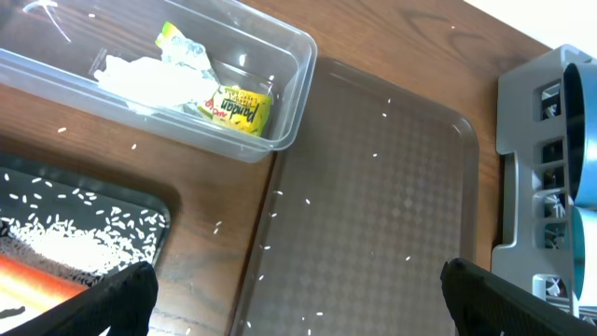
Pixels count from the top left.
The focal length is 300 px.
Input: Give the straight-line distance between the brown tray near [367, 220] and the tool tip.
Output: 30.4 centimeters
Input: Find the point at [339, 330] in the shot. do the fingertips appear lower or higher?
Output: Higher
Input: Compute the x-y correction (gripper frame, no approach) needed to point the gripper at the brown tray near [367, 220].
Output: Right 8.5 centimeters, then down 15.7 centimeters
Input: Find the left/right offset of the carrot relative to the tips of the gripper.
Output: Left 21.6 centimeters
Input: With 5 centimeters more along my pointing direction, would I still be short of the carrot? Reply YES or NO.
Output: YES
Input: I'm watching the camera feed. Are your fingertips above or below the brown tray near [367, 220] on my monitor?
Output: Below
